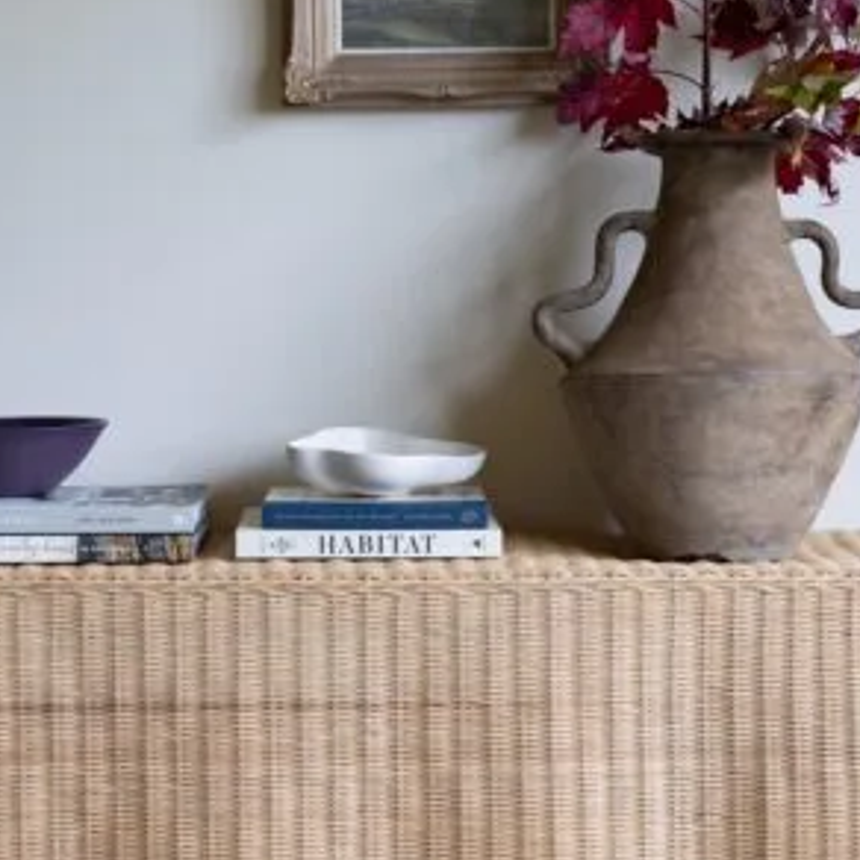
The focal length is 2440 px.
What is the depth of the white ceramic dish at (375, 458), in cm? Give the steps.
Edge pixels: (288, 458), (483, 469)
True size ≈ 20.6 cm
Size in pixels = √((483 − 288)² + (469 − 458)²) = 195 px
Depth = focal length × true size ÷ size in pixels = 2440 × 20.6 ÷ 195 = 257.8 cm
